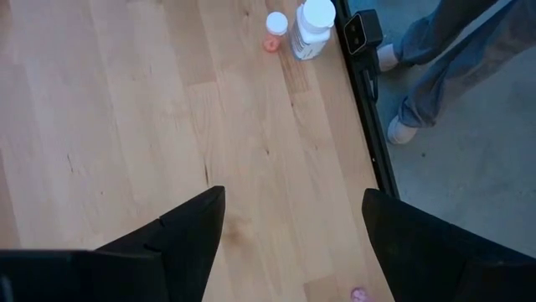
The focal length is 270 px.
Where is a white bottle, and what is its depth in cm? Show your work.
Location: (315, 29)
Edge pixels: (293, 24), (330, 34)
Span in the image = √((330 − 293)² + (34 − 24)²) = 38 px
Real span ≈ 4.9 cm
Distance from the camera = focal length × real span ÷ span in the image = 270 × 4.9 ÷ 38 = 34.8 cm
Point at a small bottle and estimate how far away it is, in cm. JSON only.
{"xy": [276, 20], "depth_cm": 33.9}
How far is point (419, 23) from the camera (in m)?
1.056
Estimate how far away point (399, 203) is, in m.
0.084
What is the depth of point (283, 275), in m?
0.374
